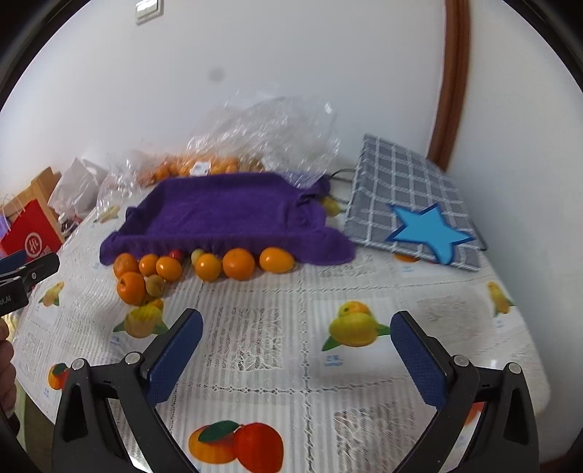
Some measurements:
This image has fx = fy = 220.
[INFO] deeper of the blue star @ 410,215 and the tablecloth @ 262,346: The blue star
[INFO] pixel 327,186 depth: 0.420 m
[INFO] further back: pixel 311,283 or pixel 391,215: Pixel 391,215
